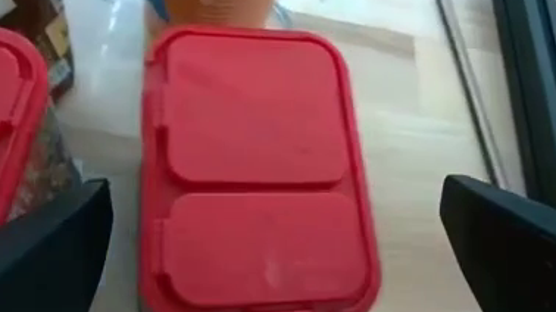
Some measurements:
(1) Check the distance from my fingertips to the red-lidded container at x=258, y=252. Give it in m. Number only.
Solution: 0.023
